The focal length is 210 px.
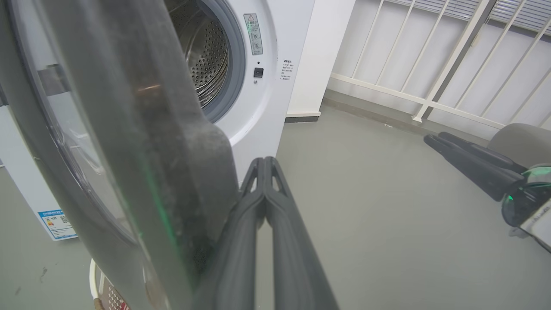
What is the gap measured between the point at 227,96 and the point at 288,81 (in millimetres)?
152

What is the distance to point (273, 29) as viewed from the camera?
442mm

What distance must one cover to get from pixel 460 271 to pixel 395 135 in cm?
100.5

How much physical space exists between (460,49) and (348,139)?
0.984m

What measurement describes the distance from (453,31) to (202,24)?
1.612 metres

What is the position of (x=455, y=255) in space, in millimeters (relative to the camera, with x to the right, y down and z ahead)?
(668, 387, 748)

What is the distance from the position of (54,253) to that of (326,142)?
118.6 centimetres

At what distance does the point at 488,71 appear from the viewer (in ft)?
4.409

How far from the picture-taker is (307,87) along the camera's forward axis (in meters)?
1.296

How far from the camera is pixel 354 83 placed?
72.59 inches

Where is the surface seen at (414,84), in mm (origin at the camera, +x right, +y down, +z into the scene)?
(1083, -507, 1607)

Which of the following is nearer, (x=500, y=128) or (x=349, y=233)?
(x=349, y=233)

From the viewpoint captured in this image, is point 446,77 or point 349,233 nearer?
point 349,233

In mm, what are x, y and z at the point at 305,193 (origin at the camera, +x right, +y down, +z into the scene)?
(132, 180, 882)

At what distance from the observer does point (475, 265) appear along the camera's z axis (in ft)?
2.374

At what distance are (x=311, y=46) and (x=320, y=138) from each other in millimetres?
519

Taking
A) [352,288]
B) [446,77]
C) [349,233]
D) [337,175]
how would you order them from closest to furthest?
[352,288], [349,233], [337,175], [446,77]

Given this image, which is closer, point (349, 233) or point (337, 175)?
point (349, 233)

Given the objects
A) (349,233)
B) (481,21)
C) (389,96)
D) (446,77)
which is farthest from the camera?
(389,96)

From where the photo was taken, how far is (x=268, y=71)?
1.655 ft

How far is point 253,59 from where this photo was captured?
0.475m

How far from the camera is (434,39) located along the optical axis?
1419 millimetres

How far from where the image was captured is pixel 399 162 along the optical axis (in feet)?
3.997
